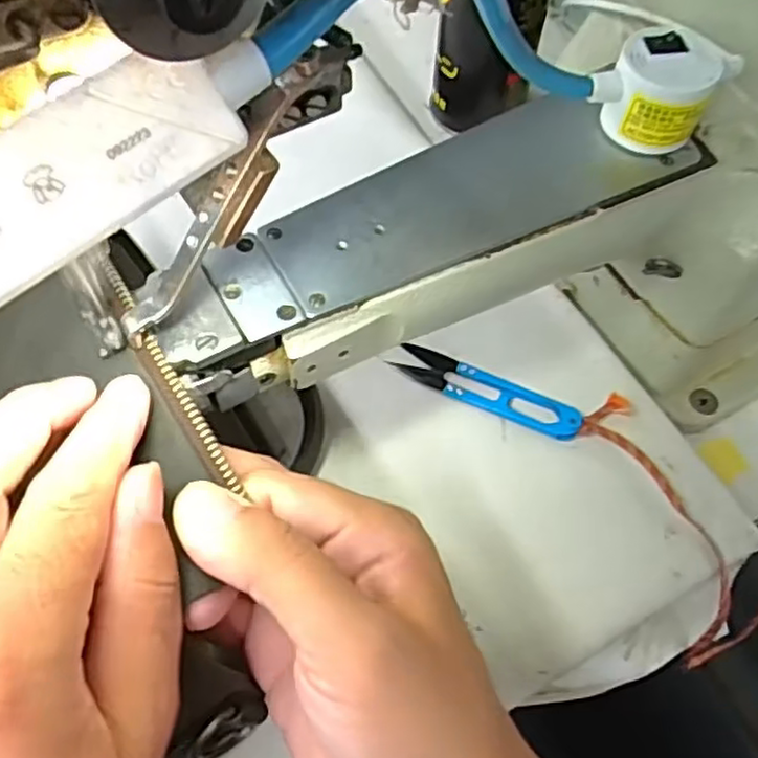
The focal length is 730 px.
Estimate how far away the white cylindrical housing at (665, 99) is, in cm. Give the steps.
Edges: (684, 29), (622, 148)
Real size: about 5.1 cm
Apparent size = sqrt((684 - 622)^2 + (148 - 29)^2) = 134 px
Depth = focal length * real size / apparent size = 730 * 5.1 / 134 = 27.8 cm
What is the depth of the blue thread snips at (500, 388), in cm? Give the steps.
Edges: (388, 361), (575, 437)
Real size: about 10.4 cm
Apparent size = sqrt((575 - 388)^2 + (437 - 361)^2) = 202 px
Depth = focal length * real size / apparent size = 730 * 10.4 / 202 = 37.6 cm
